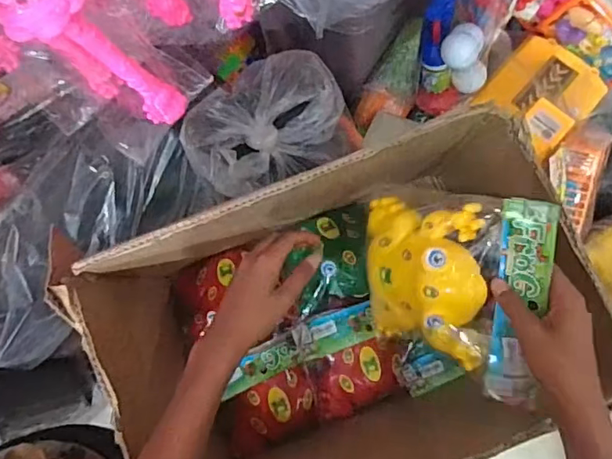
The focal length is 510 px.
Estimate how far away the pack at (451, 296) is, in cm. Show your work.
Opposite edges: (503, 199), (503, 400)
Physical size ≈ 20.3 cm
Size in the image = 400 − 199 = 201 px
Distance = focal length × physical size / size in the image = 510 × 20.3 / 201 = 51.5 cm
